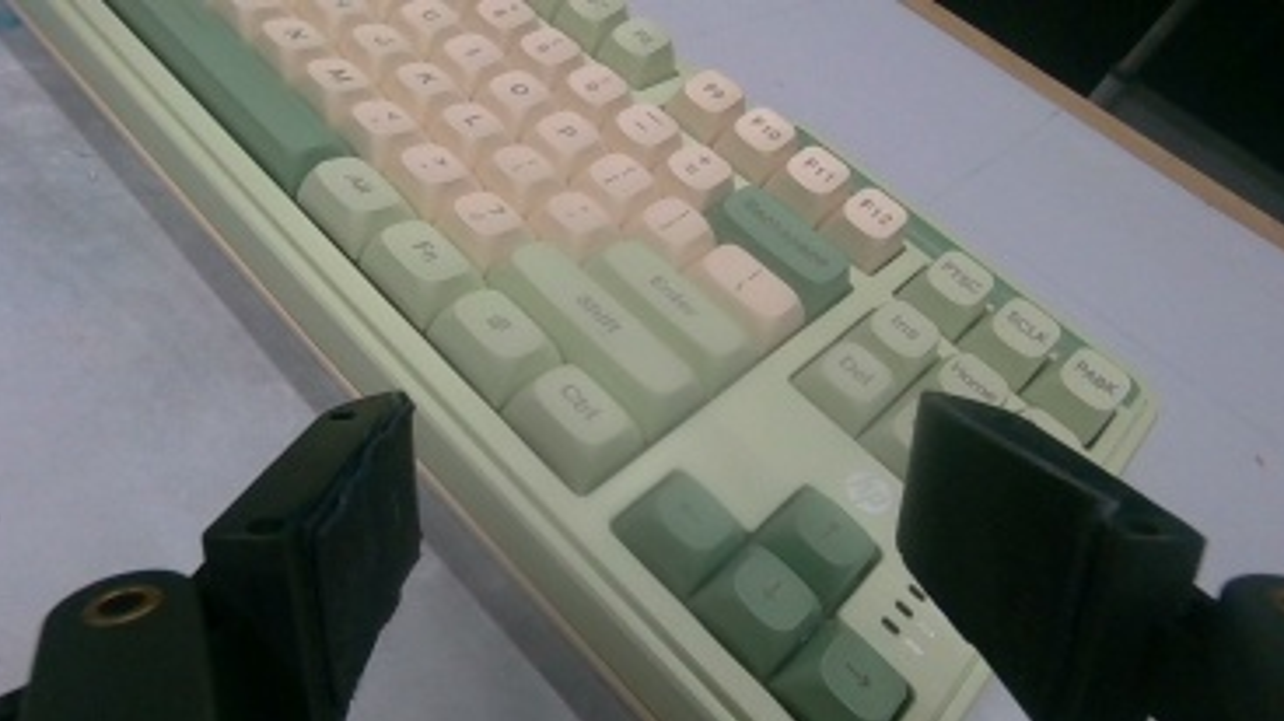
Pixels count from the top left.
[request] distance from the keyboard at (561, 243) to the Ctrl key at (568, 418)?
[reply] 5 centimeters
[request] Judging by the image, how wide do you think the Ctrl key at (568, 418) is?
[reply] 2 centimeters
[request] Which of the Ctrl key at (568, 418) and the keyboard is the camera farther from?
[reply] The keyboard
